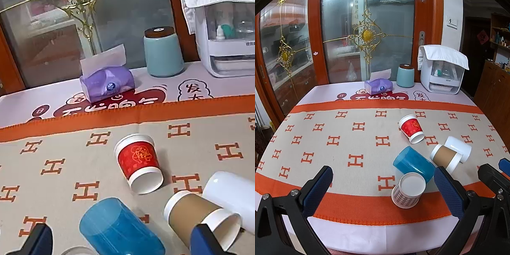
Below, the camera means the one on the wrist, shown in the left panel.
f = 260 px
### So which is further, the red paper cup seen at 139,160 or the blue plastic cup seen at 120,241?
red paper cup

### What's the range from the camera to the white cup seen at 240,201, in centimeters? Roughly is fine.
30

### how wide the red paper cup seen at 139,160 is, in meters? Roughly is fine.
0.06

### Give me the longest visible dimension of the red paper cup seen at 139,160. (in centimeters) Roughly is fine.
10

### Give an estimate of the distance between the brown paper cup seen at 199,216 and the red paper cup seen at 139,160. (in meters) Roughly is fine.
0.14

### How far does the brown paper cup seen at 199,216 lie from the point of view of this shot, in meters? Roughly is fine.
0.28

